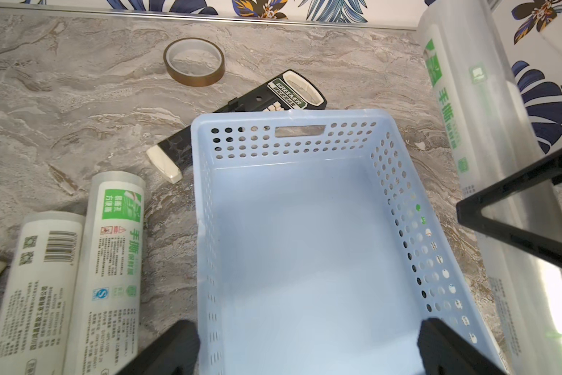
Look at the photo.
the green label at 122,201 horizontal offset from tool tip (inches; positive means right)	-7.4
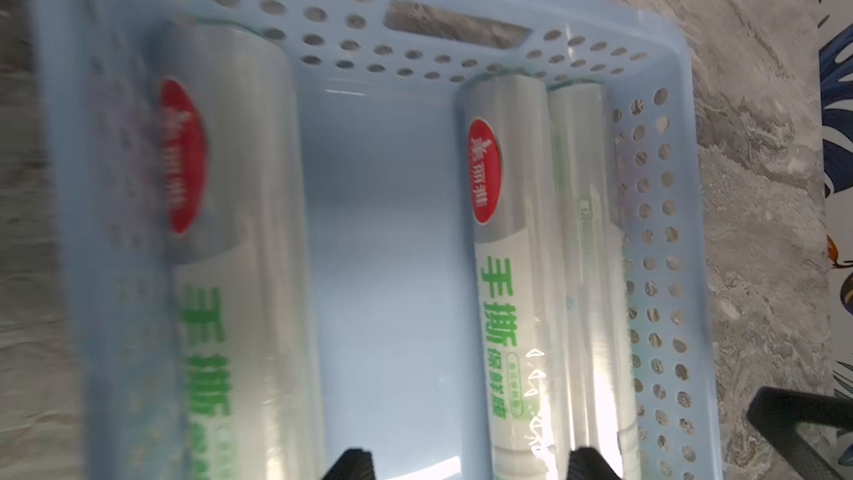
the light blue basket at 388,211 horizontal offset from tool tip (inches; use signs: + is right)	-1.7
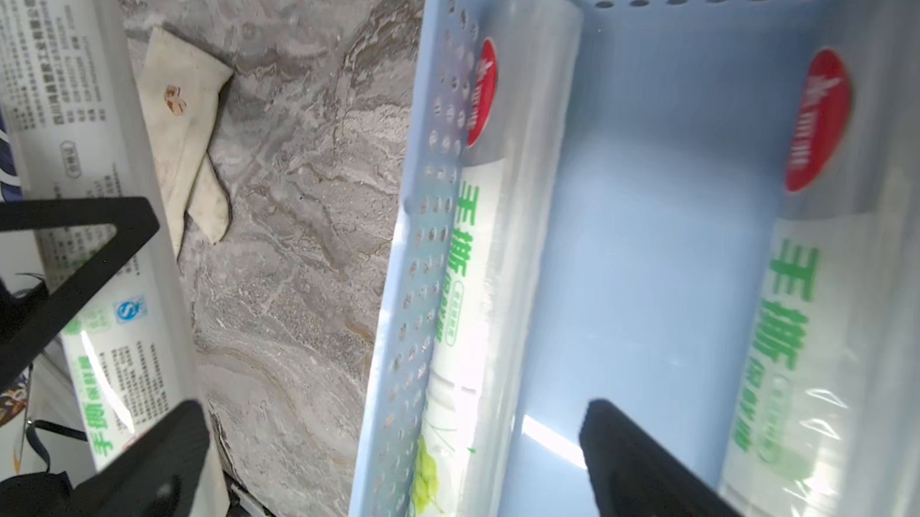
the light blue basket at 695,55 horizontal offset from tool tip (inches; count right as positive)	5.5
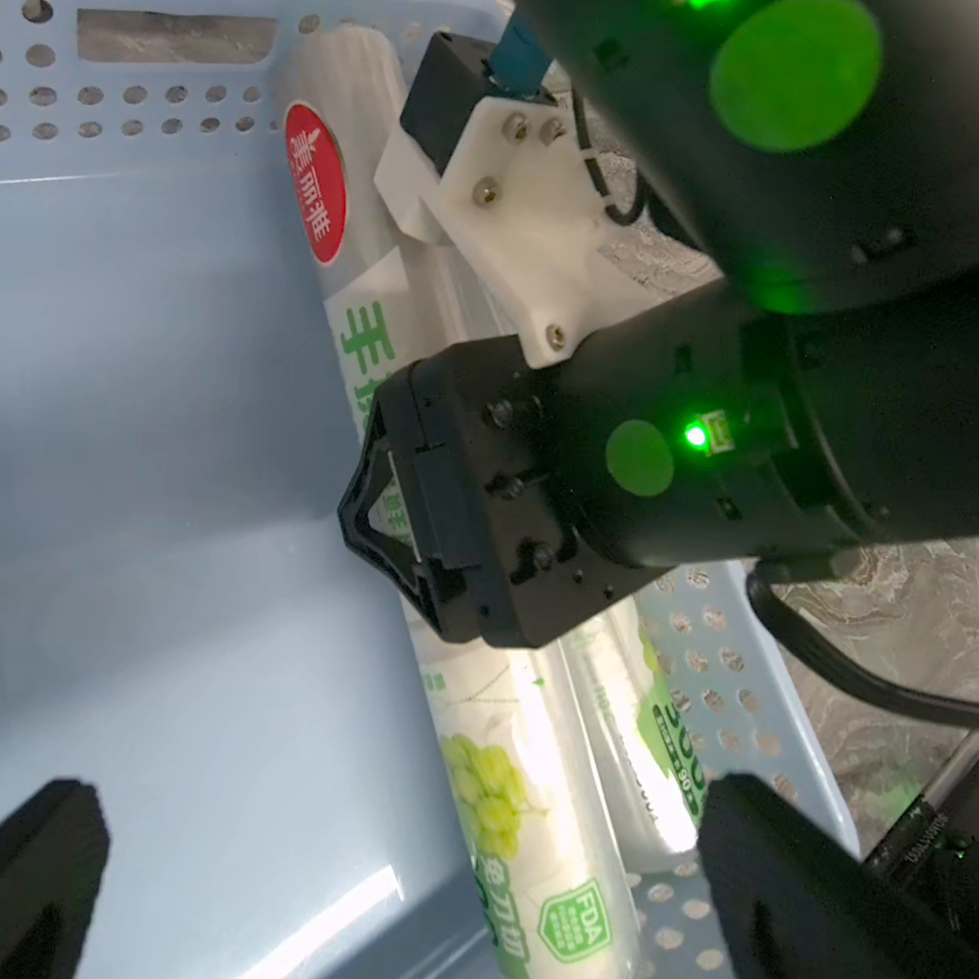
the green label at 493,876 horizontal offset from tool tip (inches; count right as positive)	1.0
